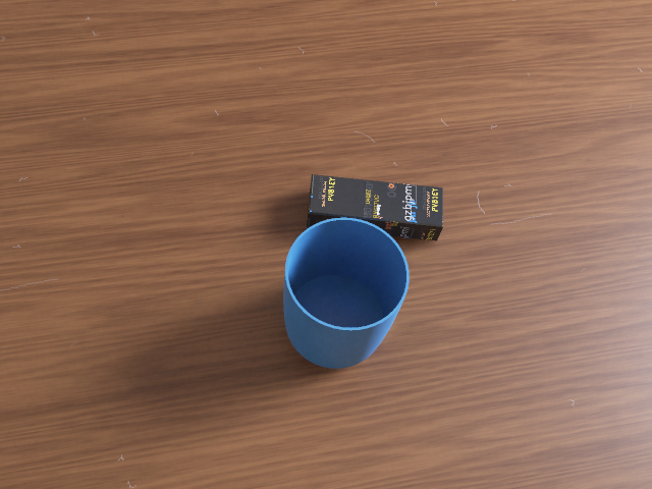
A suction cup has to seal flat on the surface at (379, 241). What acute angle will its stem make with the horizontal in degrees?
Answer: 0°
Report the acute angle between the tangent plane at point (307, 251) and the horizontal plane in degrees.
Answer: 89°
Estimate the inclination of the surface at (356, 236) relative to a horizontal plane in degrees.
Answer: 89°
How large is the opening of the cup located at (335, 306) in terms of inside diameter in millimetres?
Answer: 58mm
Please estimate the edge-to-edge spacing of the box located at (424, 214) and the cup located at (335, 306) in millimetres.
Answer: 27mm
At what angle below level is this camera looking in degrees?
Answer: 62°
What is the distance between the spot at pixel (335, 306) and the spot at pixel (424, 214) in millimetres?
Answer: 74mm
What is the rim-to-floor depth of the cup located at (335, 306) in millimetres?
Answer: 59mm
